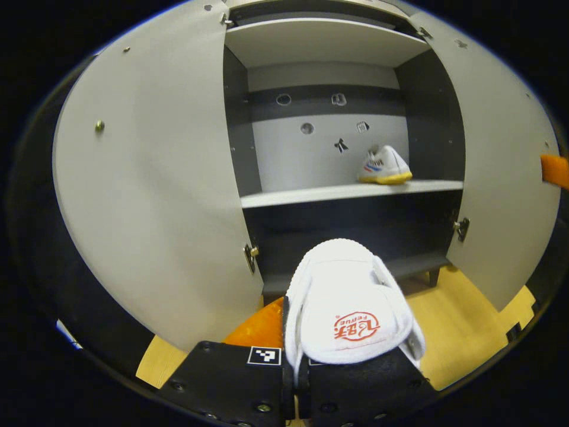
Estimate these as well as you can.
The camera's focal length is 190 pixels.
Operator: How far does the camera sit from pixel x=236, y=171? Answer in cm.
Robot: 33.8 cm.
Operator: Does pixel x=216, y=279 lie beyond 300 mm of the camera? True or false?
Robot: False.
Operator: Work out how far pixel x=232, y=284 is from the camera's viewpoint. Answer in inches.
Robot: 9.1 in.
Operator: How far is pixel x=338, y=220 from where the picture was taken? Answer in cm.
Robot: 55.9 cm.
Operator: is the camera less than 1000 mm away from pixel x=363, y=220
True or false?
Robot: True.
